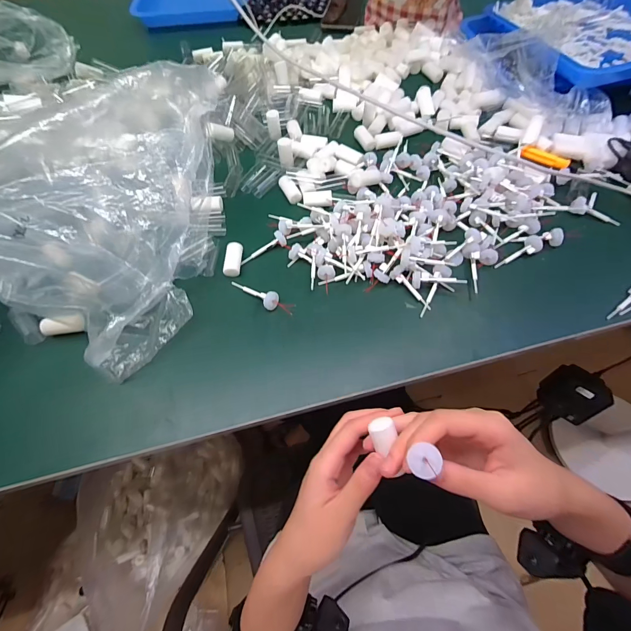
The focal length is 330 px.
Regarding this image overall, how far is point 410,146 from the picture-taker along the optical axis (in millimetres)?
513

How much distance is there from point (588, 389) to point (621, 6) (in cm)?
69.7

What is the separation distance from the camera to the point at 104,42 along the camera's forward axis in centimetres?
72.1

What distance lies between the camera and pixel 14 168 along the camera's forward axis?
1.177ft

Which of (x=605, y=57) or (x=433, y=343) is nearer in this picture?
(x=433, y=343)

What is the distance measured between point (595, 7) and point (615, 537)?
0.879 metres

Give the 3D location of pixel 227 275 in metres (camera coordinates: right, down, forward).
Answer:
(-0.112, -0.051, 0.413)

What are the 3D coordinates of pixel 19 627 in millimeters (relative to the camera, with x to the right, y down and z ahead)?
(-727, 764, 804)

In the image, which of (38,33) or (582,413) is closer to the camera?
(582,413)

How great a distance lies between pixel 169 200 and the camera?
0.356 meters

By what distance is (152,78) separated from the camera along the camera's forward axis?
1.141ft

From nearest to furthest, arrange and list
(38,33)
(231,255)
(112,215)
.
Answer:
(112,215) → (231,255) → (38,33)

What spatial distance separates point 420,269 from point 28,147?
47.7cm

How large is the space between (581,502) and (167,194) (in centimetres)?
46.1

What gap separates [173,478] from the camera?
0.723 meters

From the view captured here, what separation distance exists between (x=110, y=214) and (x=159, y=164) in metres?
0.076

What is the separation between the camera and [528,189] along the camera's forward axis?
43.5 cm

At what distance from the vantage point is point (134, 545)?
26.47 inches

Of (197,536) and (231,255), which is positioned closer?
(231,255)

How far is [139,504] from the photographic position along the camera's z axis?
693mm

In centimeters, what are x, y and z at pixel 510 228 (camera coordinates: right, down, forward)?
(25.5, -11.3, 42.7)

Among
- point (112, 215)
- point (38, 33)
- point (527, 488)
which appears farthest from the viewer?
point (38, 33)

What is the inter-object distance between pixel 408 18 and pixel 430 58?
0.388 ft
